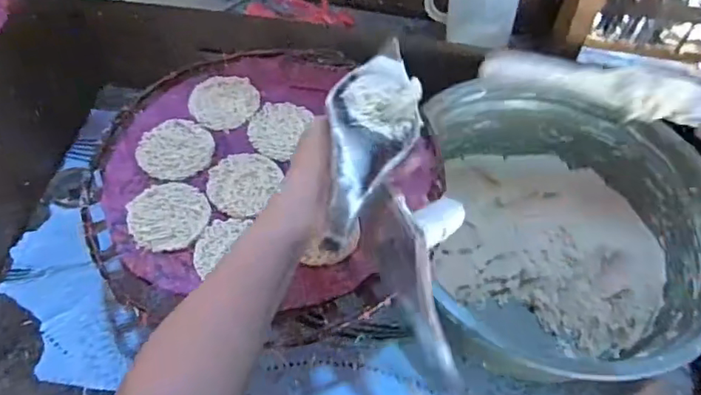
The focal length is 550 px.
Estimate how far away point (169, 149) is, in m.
0.607
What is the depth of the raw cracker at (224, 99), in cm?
65.5
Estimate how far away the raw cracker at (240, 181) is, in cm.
58.8
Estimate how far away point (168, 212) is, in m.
0.556
